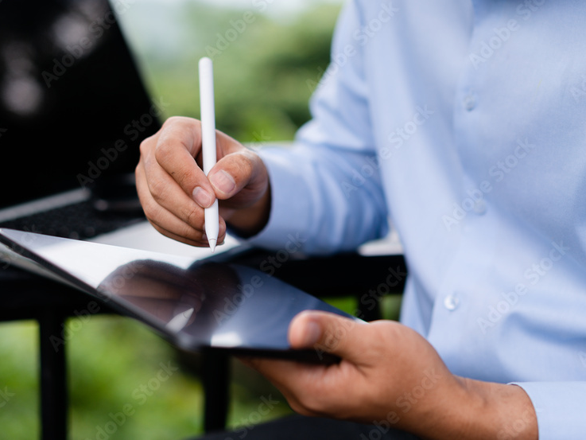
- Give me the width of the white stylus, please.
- 1.0 centimetres
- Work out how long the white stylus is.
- 15.3 centimetres
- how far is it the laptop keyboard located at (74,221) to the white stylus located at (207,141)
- 23.7 centimetres
